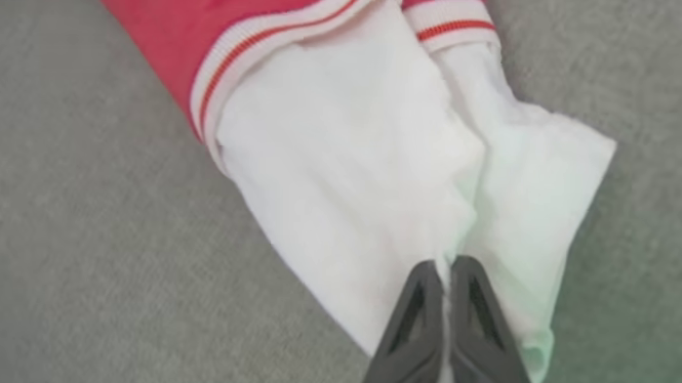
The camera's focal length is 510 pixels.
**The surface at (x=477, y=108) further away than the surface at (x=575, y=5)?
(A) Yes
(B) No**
(B)

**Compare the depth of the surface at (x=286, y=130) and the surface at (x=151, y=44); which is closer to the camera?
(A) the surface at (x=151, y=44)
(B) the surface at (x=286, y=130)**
(B)

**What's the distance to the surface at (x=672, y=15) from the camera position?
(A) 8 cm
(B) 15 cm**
(B)

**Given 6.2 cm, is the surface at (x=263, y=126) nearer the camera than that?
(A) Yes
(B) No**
(B)

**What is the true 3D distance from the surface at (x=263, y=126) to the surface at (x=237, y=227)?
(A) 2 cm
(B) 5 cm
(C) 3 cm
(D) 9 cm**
(B)

